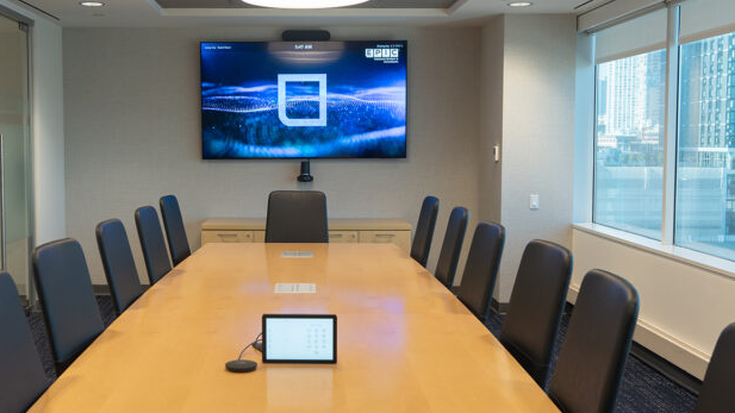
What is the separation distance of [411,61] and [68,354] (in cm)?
529

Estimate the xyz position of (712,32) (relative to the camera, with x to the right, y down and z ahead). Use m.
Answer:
(2.23, -1.13, 5.07)

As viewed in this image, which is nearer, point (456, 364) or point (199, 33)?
point (456, 364)

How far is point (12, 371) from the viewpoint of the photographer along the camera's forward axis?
7.03ft

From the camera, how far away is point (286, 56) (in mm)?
7207

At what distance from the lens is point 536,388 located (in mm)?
2226

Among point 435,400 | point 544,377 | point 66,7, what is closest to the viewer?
point 435,400

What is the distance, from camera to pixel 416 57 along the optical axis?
7420 mm

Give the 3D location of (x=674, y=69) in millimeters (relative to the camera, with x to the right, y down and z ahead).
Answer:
(2194, -990, 5593)

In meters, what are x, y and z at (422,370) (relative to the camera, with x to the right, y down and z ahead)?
(0.17, 0.51, 2.38)

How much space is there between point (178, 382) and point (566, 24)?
552 centimetres

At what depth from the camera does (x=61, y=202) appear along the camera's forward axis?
7.13 metres

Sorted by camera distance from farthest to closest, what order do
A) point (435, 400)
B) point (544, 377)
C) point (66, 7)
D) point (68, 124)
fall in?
point (68, 124)
point (66, 7)
point (544, 377)
point (435, 400)

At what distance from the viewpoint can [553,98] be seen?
266 inches

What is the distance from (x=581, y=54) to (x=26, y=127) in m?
4.98

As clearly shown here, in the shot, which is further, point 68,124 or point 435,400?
point 68,124

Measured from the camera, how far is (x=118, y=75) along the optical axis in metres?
7.17

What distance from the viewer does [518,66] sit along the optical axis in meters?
6.70

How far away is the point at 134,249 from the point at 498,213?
11.9 feet

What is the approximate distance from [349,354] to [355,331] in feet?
0.99

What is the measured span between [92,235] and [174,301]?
4434 millimetres

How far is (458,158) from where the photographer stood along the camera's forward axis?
7560mm

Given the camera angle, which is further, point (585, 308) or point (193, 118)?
point (193, 118)
